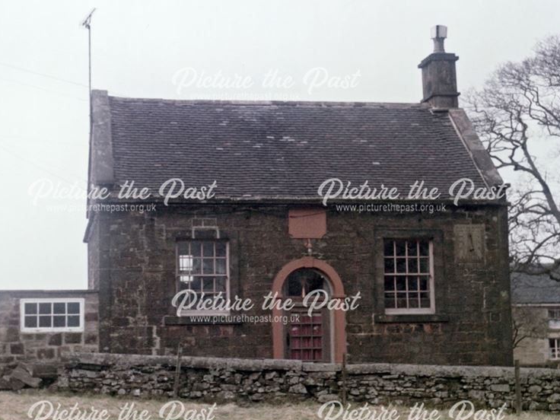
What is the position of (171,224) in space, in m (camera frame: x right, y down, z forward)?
(-2.45, 0.33, 23.56)

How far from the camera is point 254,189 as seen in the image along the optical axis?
2424cm

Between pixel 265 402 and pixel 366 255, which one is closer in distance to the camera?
pixel 265 402

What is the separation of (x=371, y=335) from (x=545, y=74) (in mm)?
11999

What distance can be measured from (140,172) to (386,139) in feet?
22.2

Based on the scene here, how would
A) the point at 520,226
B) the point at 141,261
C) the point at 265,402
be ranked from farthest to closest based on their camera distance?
1. the point at 520,226
2. the point at 141,261
3. the point at 265,402

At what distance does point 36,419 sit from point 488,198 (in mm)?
12791

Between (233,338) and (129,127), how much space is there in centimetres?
623

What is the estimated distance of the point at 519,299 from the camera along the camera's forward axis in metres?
52.8

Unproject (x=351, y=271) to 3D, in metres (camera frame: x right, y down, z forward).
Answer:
(1.64, 1.41, 24.17)

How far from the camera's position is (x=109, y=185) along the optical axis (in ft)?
77.0

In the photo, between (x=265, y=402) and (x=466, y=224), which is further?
(x=466, y=224)

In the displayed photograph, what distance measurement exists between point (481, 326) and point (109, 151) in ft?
31.7

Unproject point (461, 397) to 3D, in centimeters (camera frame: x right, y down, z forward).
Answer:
(330, 341, 1910)

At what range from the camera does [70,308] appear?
2264cm

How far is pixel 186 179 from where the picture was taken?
24297mm

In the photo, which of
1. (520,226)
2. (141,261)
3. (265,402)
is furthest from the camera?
(520,226)

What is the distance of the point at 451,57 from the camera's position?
94.2 feet

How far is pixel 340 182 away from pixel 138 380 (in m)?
7.82

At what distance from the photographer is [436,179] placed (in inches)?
1005

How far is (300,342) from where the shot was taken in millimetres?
24207

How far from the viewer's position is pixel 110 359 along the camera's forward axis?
64.0 feet
